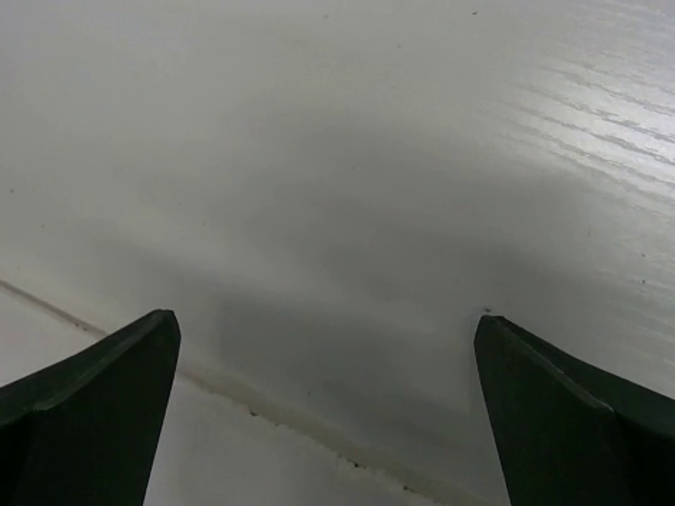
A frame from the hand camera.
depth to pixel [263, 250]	17 cm.
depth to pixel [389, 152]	16 cm.
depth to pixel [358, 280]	16 cm.
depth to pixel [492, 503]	16 cm.
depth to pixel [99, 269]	19 cm.
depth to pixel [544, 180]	15 cm.
